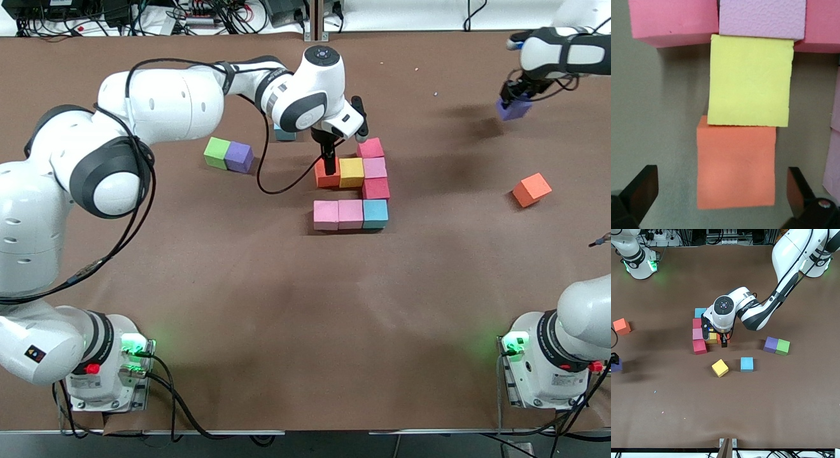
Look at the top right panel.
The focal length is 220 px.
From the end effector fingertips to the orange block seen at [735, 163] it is 0.6 inches.
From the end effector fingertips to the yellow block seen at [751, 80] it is 3.0 inches.
